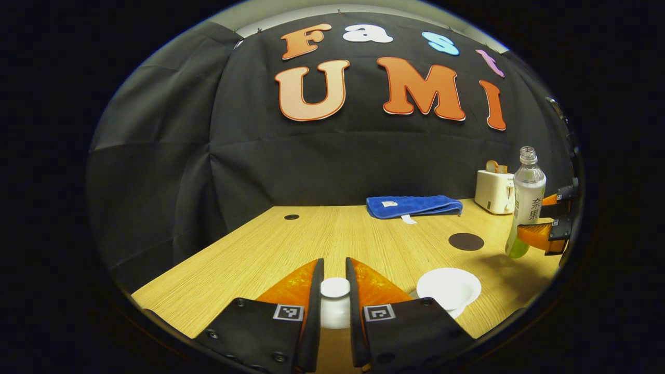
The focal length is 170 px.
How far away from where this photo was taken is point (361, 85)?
52.9cm

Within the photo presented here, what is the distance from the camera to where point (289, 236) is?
0.44 m

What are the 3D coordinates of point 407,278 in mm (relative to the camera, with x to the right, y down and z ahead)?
(130, 174, 230)

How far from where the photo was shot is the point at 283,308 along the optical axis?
62mm

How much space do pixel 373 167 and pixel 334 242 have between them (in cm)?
37.9

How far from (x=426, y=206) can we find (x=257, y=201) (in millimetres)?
705

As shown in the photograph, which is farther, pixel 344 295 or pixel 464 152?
pixel 464 152

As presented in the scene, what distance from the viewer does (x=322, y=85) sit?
1.798 ft

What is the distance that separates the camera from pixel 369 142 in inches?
23.73

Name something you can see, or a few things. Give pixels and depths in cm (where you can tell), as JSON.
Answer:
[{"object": "wooden table", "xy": [250, 259], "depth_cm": 30.0}, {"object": "white teacup lid", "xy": [335, 289], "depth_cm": 9.6}, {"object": "open white teacup", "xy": [449, 287]}, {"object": "folded blue towel", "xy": [414, 205], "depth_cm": 55.7}, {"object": "cream toaster", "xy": [493, 191]}, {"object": "dark round coaster", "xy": [465, 242], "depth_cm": 29.4}]

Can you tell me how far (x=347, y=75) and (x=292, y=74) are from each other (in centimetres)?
23.6

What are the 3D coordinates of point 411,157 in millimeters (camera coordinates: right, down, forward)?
(308, -146, 588)

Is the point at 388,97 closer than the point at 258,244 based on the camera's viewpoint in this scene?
No

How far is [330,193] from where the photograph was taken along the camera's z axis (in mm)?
695

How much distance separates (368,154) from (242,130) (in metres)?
0.54

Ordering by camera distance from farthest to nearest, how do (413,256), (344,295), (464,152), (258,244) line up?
(464,152)
(258,244)
(413,256)
(344,295)

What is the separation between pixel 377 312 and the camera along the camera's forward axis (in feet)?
0.20

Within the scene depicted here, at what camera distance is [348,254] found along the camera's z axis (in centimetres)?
34.2
